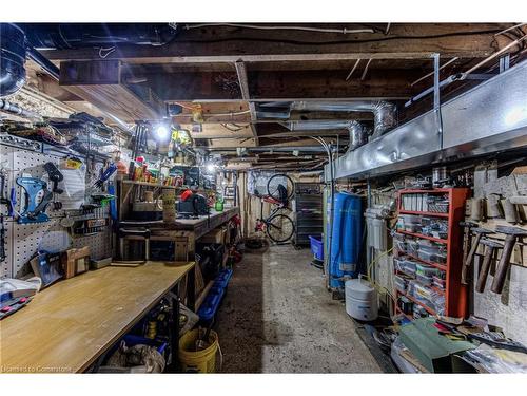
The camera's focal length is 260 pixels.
The camera sees the yellow bucket @ (x=200, y=356) at a depth of 2.0 metres.
The camera sees the exposed wooden beam @ (x=308, y=45) at a depth of 1.6 metres.
The camera sees the blue plastic bin @ (x=211, y=303) at a depth of 2.9 metres.
The camera sees the plastic crate @ (x=136, y=342) at a depth of 1.8 metres.
The camera sees the round duct pipe @ (x=366, y=106) at a depth of 2.4 metres.
The camera sees the point at (x=188, y=294) at a depth of 2.5 metres.
